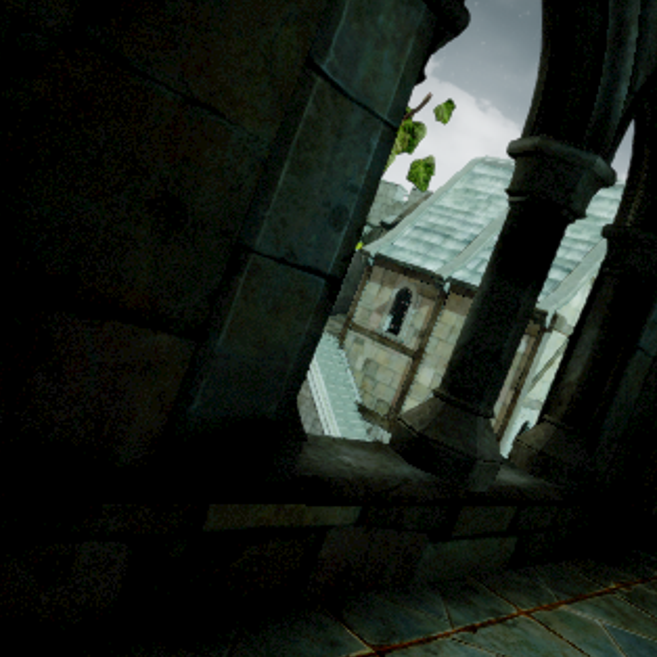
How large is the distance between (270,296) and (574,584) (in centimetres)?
222

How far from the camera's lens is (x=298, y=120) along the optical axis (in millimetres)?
1350

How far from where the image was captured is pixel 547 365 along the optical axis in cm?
2226

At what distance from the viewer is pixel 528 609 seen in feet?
7.85

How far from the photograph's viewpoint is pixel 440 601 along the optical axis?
219 centimetres

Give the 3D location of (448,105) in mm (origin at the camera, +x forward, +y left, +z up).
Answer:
(2254, -417, 756)

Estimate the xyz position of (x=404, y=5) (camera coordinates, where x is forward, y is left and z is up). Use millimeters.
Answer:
(1437, -170, 694)

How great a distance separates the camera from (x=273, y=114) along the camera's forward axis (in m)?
1.32

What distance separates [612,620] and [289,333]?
78.9 inches

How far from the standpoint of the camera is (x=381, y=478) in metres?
1.95

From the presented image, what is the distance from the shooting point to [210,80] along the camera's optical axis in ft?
3.98

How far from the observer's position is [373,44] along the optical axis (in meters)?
1.42

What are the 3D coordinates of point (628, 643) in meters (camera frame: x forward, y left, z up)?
(2.42, -1.13, -1.18)

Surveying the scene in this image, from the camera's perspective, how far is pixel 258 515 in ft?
5.39
